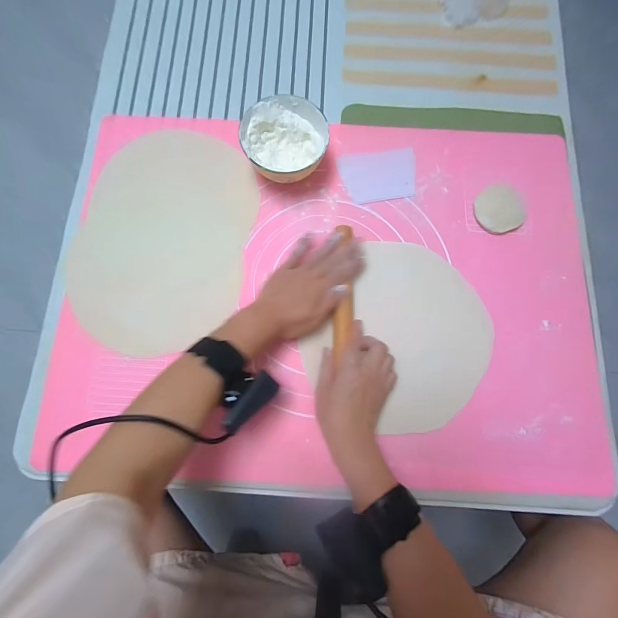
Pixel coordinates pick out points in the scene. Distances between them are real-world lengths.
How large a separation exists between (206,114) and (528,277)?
21.24 inches

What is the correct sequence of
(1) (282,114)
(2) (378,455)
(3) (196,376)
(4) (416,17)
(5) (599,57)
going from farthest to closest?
(5) (599,57), (4) (416,17), (1) (282,114), (2) (378,455), (3) (196,376)

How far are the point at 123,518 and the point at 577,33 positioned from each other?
1.740 m

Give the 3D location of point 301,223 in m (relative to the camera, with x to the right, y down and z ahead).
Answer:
(-0.011, -0.123, 0.474)

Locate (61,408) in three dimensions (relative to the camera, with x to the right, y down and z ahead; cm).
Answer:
(-30.8, 12.5, 41.1)

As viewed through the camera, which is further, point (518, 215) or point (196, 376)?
point (518, 215)

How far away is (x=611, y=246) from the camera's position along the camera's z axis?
980mm

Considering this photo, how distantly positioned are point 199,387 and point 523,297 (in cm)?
44.1

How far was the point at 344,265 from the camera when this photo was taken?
16.73 inches

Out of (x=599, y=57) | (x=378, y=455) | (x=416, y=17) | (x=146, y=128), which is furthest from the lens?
(x=599, y=57)

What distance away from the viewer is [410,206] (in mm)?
476

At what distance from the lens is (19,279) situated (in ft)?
4.249

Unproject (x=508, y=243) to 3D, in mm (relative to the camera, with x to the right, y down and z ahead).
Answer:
(286, -94, 473)

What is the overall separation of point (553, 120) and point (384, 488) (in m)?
0.593

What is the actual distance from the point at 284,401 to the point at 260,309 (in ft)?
0.460

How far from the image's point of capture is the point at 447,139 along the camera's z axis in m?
0.506

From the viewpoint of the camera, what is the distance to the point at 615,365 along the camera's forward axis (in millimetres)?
945

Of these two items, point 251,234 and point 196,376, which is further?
point 251,234

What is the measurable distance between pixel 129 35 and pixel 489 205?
24.52 inches

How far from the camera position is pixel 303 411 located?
1.418ft

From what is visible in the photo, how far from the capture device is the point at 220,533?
78.9cm

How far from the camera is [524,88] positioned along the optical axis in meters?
0.521
